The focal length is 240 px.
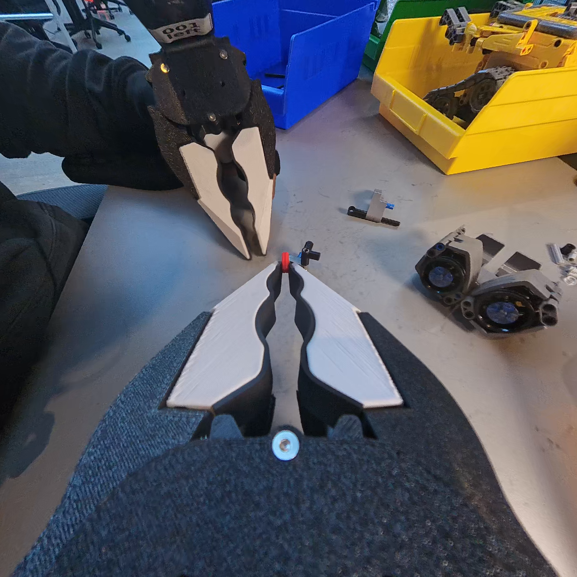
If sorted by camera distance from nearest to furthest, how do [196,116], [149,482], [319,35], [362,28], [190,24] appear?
1. [149,482]
2. [190,24]
3. [196,116]
4. [319,35]
5. [362,28]

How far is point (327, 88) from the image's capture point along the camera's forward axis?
402mm

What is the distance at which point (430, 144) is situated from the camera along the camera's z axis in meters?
0.29

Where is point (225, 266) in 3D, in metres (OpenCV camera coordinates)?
(-0.058, -0.020, 0.223)

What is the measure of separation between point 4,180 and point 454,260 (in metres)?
2.21

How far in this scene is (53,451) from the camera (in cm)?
14.4

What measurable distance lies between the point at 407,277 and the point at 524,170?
256 millimetres

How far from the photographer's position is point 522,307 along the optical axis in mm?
158

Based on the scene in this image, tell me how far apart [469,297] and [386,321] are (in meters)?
0.06

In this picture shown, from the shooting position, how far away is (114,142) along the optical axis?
0.28 metres

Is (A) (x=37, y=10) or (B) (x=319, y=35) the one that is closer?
(B) (x=319, y=35)

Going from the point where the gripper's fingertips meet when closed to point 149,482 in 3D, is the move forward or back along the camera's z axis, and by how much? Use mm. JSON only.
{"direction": "back", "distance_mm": 107}

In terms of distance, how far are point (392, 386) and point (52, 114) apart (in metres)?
0.40

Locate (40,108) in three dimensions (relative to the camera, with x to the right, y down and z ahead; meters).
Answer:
(-0.257, -0.187, 0.251)

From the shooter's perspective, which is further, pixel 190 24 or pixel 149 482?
pixel 190 24

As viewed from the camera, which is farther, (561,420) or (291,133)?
(291,133)

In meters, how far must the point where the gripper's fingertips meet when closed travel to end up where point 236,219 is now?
0.14

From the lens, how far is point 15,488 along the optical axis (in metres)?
0.14

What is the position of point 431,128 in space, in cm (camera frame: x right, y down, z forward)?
(16.7, -18.8, 28.4)

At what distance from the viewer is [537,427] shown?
0.15 metres

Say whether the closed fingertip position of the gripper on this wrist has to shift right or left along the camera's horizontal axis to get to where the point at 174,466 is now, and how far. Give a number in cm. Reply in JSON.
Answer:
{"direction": "left", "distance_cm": 2.3}

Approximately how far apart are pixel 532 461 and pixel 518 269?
135 millimetres

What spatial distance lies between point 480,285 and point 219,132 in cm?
24.6

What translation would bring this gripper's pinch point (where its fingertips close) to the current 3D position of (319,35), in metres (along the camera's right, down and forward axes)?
(0.040, -0.310, 0.158)

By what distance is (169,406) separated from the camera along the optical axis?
6.3 cm

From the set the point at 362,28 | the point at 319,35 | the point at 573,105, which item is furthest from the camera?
the point at 362,28

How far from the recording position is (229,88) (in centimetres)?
18.3
